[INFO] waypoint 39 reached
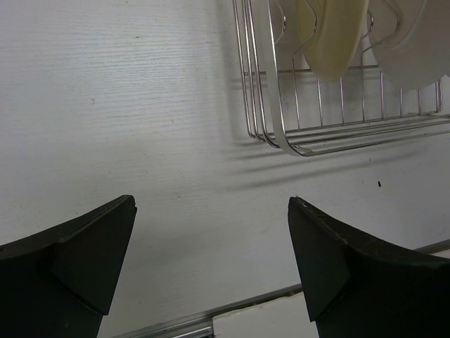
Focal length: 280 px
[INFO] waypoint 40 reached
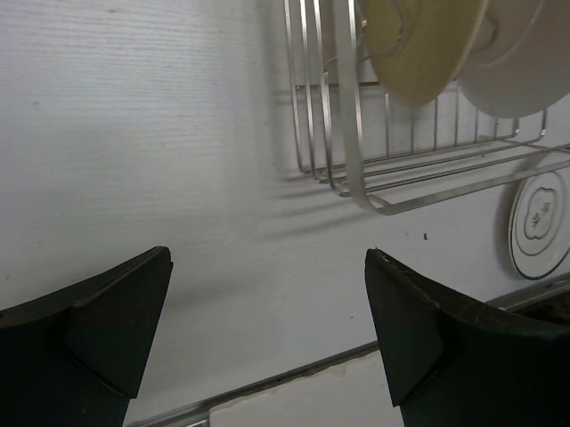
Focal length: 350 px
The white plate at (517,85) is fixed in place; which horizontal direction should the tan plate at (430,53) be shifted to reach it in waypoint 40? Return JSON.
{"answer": "right"}

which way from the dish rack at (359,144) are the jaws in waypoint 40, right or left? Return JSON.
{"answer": "left"}

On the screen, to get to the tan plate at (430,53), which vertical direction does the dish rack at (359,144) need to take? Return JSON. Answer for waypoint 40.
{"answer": "up"}

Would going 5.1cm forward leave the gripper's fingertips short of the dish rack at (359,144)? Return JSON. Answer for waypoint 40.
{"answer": true}

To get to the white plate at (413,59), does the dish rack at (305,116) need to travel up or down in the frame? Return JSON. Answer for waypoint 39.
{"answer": "up"}

